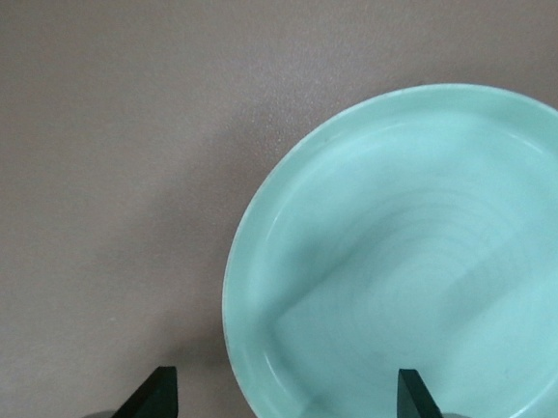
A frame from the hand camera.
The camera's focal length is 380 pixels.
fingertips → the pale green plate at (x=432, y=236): 9 cm
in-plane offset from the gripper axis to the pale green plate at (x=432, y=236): right 6 cm, up 6 cm
